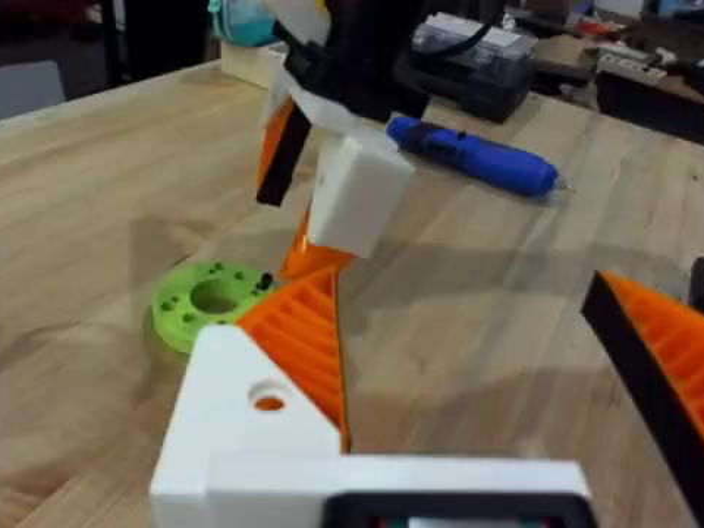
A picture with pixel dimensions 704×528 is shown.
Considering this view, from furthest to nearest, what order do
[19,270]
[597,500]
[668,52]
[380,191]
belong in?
[668,52] > [19,270] > [597,500] > [380,191]

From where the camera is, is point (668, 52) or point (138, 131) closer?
point (138, 131)

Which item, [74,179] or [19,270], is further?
[74,179]

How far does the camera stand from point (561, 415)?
0.37 meters

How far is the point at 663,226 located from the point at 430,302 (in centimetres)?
34.7

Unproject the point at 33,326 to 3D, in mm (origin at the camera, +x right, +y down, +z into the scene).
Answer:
(-218, 43, 357)

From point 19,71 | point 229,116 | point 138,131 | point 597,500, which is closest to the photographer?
point 597,500

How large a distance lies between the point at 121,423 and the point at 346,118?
0.22 m

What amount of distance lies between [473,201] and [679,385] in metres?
0.48

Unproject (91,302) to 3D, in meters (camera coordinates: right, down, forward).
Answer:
(-0.190, 0.028, 0.383)

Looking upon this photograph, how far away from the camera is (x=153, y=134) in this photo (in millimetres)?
606

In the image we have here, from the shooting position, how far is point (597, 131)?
0.84 metres

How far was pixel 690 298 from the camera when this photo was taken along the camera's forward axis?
1.658ft

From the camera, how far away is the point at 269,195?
37.5 centimetres

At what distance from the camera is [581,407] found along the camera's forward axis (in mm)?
380

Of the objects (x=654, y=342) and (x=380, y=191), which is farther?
(x=380, y=191)

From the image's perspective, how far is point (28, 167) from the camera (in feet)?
1.68

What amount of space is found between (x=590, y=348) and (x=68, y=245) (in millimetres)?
429

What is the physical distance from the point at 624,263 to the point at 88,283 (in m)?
0.49

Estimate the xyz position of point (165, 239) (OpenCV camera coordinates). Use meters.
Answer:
(-0.161, -0.021, 0.455)

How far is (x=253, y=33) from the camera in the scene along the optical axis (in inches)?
29.10

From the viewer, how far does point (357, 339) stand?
0.40 m

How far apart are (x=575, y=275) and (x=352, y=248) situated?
12.74 inches
